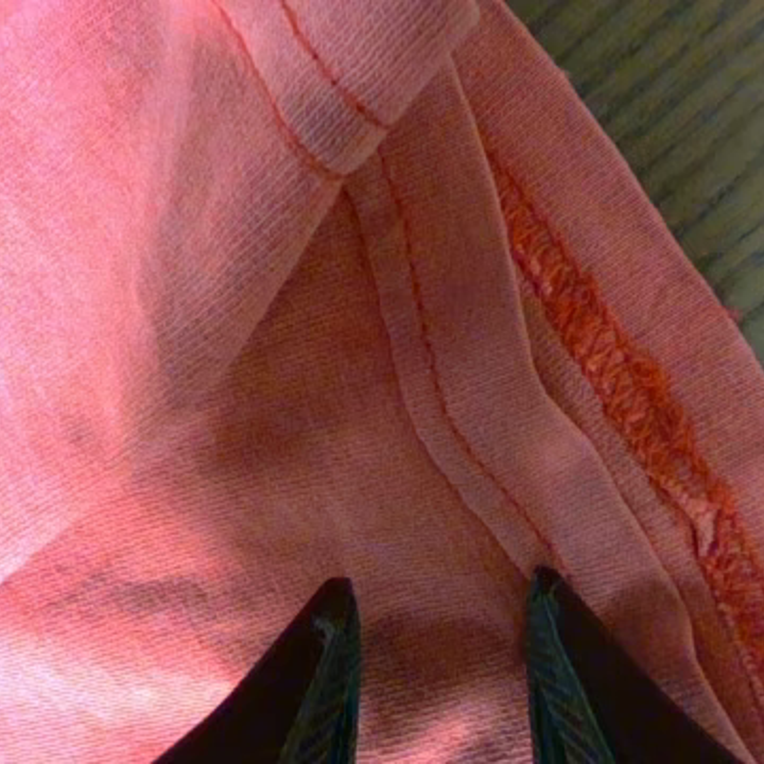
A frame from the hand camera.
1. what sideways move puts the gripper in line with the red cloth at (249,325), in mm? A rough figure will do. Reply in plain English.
Approximately 26 mm left.
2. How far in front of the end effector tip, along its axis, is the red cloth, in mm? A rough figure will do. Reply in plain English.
Approx. 15 mm.
